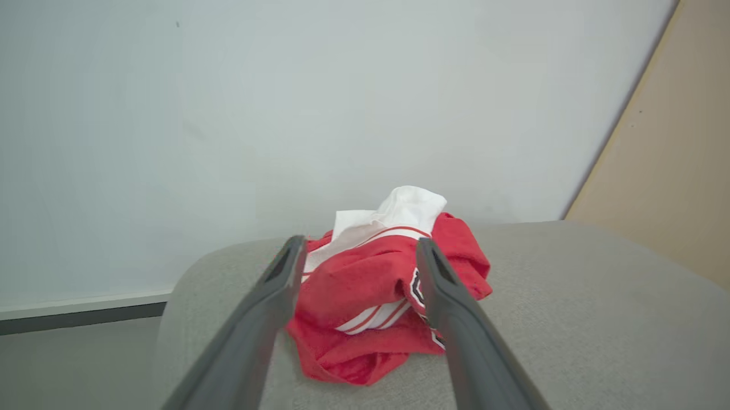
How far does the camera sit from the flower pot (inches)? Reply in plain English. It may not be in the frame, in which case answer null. null
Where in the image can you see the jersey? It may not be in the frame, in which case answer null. column 370, row 296
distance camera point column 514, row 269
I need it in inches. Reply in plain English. The distance between the camera and point column 514, row 269 comes out to 15.6 in.
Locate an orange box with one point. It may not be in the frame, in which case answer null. null
